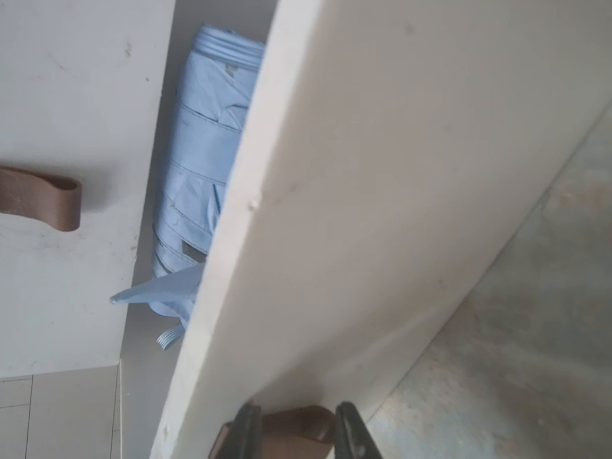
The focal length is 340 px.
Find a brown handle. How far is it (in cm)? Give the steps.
Position in the image: (14, 192)
Edge pixels: (23, 215), (32, 171)
Span in the image = sqrt((32 - 23)**2 + (215 - 171)**2) = 45 px
True span ~ 1.9 cm
Depth = focal length * true span / span in the image = 340 * 1.9 / 45 = 14.4 cm
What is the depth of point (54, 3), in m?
0.120
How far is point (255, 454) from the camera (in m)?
0.078
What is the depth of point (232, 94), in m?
0.148
